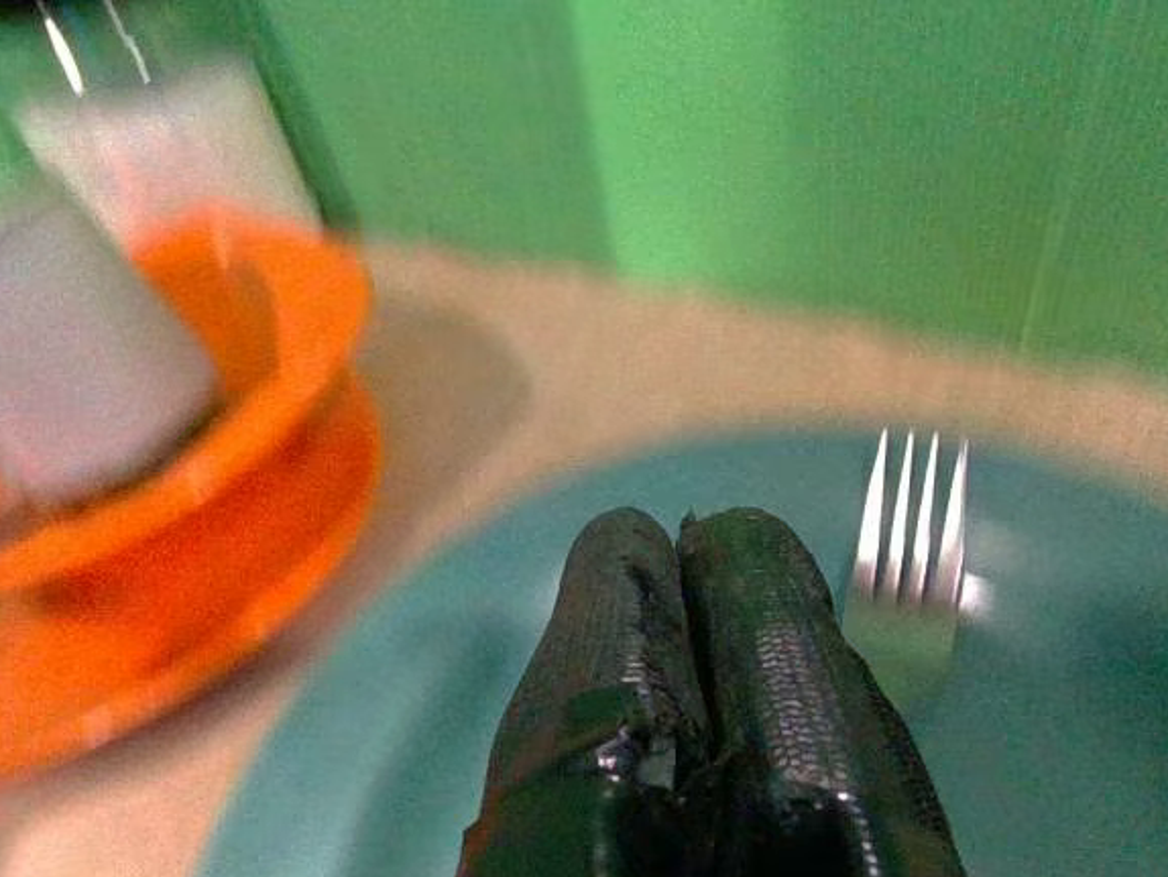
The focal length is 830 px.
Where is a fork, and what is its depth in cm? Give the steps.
Pixel: (904, 605)
Edge pixels: (856, 560), (960, 579)
Apparent size = √((960 - 856)² + (579 - 560)²) = 106 px
Physical size ≈ 2.1 cm
Depth = focal length × physical size / apparent size = 830 × 2.1 / 106 = 16.4 cm
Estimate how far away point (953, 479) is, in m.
0.180
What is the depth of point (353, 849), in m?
0.155
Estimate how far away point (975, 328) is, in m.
0.237
